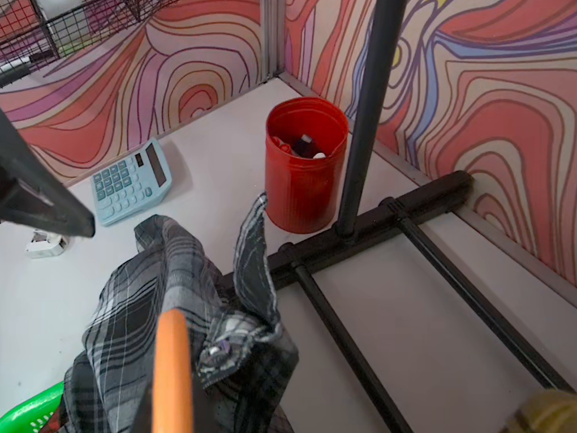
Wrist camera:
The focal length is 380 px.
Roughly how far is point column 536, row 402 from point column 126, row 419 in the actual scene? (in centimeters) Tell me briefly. Point column 536, row 402 and point column 126, row 419 sit about 14.9 centimeters from each other.
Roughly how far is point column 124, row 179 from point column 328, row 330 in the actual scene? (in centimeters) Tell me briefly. Point column 124, row 179 and point column 328, row 330 sit about 39.1 centimeters from each other.
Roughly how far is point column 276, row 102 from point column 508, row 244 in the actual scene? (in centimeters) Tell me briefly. Point column 276, row 102 and point column 508, row 244 sit about 41.8 centimeters from each other.
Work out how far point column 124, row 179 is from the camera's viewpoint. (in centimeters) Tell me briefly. From where the picture was taken, point column 124, row 179 is about 61.6 centimeters away.
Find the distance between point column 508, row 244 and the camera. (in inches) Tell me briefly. The range from the camera to point column 508, row 244 is 24.8 inches.
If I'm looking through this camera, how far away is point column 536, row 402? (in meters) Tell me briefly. In camera coordinates, point column 536, row 402 has a depth of 0.174 meters.
